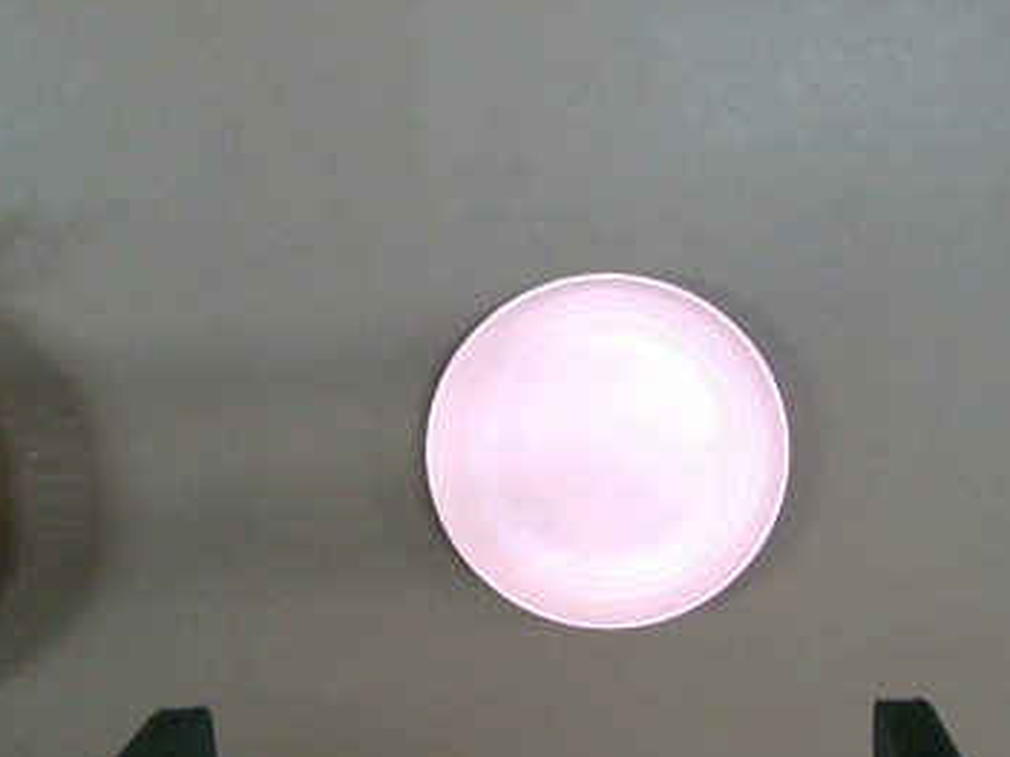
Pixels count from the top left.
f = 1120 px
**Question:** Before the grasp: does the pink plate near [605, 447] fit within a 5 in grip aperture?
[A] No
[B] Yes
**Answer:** [A] No

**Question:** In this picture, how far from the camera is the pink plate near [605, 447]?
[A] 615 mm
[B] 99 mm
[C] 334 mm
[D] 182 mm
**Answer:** [A] 615 mm

